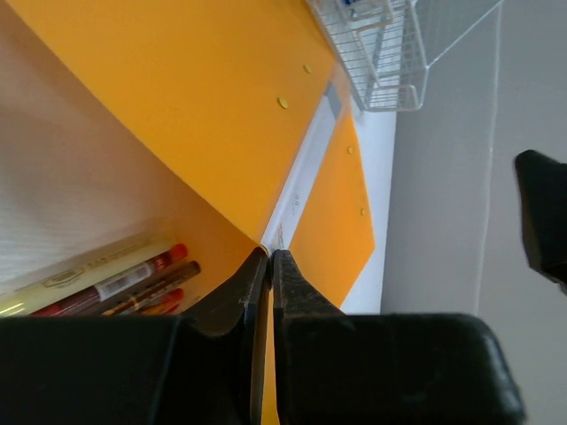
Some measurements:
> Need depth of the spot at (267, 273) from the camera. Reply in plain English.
Close to 134 millimeters.
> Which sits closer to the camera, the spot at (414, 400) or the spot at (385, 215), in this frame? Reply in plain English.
The nearer one is the spot at (414, 400).
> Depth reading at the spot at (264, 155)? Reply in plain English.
200 millimeters, roughly.
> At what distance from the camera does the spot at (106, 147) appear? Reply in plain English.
Its depth is about 175 millimeters.
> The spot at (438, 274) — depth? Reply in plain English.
About 604 millimeters.
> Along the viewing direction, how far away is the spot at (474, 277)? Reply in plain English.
Close to 575 millimeters.
